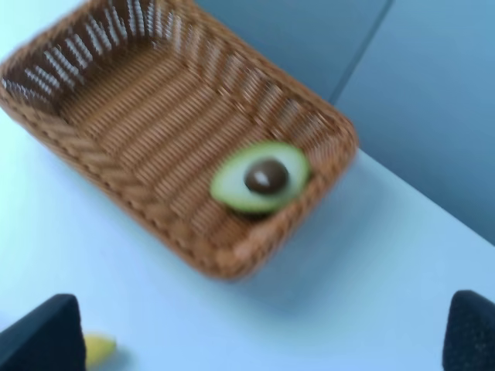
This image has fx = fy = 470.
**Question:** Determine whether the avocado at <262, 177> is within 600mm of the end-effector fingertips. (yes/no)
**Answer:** yes

